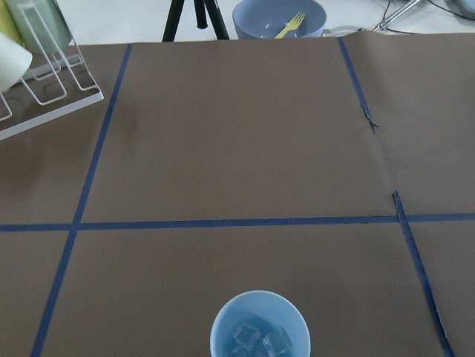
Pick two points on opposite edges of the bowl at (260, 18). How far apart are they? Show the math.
Real span ≈ 19.2 cm
Opposite edges: (233, 19), (326, 19)
Span in pixels = 326 − 233 = 93 px
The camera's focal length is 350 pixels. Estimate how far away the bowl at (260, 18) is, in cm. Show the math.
Distance = focal length × real span / span in pixels = 350 × 19.2 / 93 = 72.3 cm
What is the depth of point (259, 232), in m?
0.41
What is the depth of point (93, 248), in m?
0.41
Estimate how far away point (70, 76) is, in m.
0.60
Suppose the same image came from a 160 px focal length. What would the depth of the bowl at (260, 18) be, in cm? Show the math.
Distance = focal length × real span / span in pixels = 160 × 19.2 / 93 = 33.0 cm
